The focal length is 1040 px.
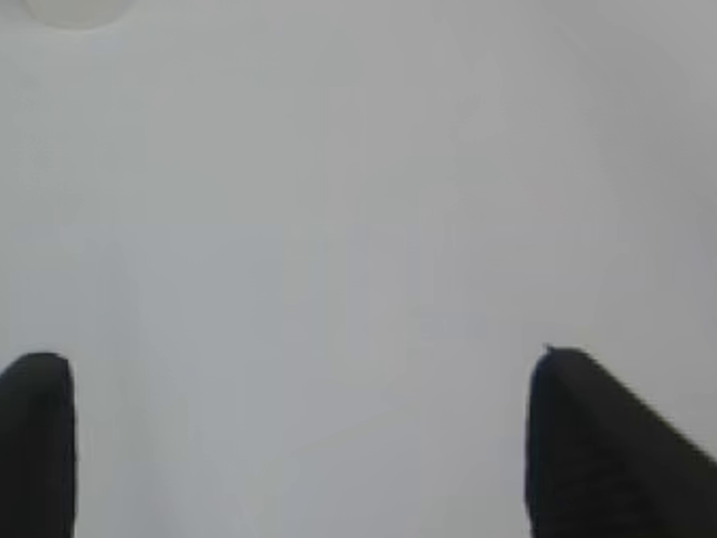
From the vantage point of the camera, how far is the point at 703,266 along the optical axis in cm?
42.4

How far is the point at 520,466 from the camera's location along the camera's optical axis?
0.373 metres

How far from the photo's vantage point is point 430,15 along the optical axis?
0.491 meters

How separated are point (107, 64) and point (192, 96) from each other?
44mm

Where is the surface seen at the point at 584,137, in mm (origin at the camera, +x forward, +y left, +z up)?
(456, -97, 57)

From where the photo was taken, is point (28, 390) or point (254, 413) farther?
point (254, 413)

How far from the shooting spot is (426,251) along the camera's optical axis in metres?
0.418

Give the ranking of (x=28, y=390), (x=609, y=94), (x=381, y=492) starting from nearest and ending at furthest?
(x=28, y=390)
(x=381, y=492)
(x=609, y=94)

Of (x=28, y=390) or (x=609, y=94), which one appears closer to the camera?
(x=28, y=390)

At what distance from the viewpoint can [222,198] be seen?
0.424 m

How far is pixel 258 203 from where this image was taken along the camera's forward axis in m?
0.424

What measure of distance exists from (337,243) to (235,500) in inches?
4.32

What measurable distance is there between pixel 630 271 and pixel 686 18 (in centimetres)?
15.3

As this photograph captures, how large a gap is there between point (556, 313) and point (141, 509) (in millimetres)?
168

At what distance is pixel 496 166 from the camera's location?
44.3cm

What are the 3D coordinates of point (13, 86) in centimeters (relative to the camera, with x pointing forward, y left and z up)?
(44.8, 15.2, 8.0)

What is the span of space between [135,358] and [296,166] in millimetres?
108

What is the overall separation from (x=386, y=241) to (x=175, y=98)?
11.6 cm

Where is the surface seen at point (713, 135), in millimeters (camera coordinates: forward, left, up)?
(462, -153, 59)

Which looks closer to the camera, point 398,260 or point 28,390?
point 28,390

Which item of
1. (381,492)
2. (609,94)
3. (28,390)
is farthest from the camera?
(609,94)

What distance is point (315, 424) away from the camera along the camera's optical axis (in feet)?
1.228

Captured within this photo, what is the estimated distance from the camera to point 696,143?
1.505 ft
